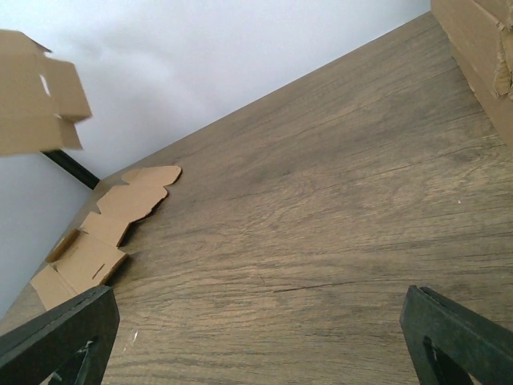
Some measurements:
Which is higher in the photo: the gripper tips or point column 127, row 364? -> The gripper tips
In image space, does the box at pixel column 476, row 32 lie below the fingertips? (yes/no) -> No
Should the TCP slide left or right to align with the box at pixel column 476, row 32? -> Right
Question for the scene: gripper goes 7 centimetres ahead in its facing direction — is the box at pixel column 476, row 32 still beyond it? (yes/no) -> Yes
